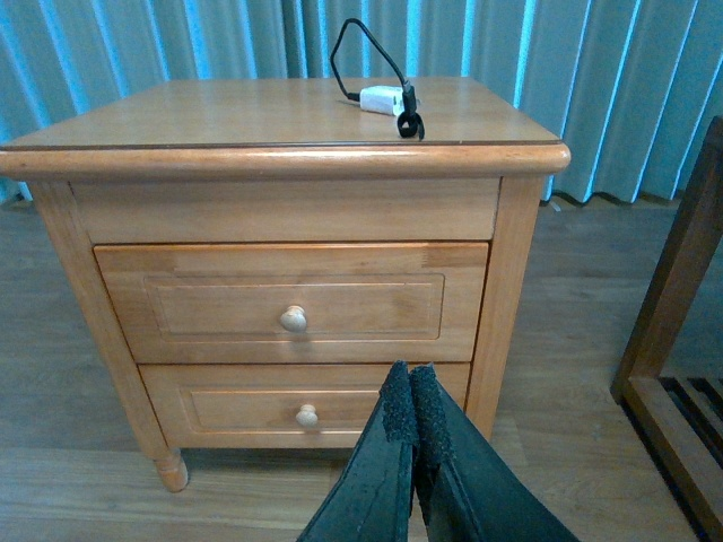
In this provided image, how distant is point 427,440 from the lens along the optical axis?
0.251 ft

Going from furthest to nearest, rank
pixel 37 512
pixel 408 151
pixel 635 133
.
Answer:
pixel 635 133
pixel 37 512
pixel 408 151

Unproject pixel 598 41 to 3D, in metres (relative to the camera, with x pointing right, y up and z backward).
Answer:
(0.686, 0.687, -1.297)

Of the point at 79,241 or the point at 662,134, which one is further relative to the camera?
the point at 662,134

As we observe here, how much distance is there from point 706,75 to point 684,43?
0.379 ft

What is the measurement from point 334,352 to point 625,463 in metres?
0.493

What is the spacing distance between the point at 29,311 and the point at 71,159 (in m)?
0.850

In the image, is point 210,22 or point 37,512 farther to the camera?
point 210,22

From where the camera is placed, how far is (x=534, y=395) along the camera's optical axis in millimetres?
771

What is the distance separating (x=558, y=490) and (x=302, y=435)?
0.368 m

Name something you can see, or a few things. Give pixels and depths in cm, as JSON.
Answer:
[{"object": "drawer", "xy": [292, 303], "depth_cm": 44.0}]

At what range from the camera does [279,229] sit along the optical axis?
0.401 meters

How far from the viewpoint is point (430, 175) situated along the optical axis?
0.365 m

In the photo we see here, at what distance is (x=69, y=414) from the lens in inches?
29.58

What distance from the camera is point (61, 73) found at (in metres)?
1.361

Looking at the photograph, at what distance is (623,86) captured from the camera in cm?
135.4

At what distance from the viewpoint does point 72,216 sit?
15.51 inches

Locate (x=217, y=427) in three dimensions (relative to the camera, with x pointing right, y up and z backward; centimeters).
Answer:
(-17.7, -18.4, -54.5)
